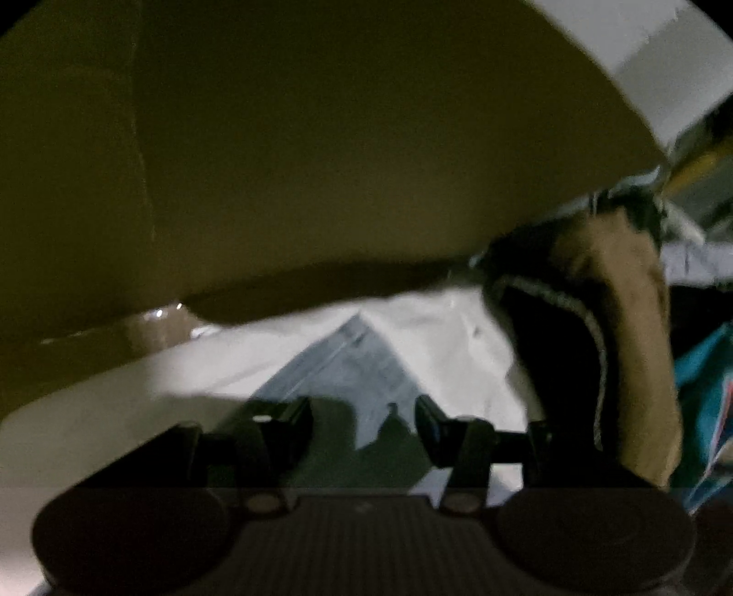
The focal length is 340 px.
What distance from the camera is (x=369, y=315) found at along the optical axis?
212mm

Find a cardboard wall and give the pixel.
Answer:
[320, 160]

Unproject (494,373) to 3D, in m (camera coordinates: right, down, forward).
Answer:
(0.110, 0.045, 0.254)

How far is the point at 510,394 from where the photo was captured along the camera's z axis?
25.2 centimetres

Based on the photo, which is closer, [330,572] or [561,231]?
[330,572]

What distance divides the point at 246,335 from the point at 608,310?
215 mm

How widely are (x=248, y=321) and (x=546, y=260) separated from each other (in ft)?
0.68

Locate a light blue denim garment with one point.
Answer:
(348, 362)

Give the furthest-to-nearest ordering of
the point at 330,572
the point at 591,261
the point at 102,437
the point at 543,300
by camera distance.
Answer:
the point at 543,300, the point at 591,261, the point at 102,437, the point at 330,572

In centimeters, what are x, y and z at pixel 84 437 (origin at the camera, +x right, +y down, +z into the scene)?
(-13.5, 5.9, 11.8)

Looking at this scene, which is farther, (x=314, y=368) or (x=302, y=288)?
(x=302, y=288)

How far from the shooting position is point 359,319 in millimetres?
205

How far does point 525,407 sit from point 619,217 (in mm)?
177

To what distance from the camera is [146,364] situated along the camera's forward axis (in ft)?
0.49

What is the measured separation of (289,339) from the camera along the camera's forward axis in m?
0.18

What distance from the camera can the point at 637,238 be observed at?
0.21 m

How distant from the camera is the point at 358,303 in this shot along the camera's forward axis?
22.0cm

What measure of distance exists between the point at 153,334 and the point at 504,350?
0.26 m

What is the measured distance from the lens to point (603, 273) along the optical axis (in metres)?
0.17

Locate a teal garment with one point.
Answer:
(705, 389)
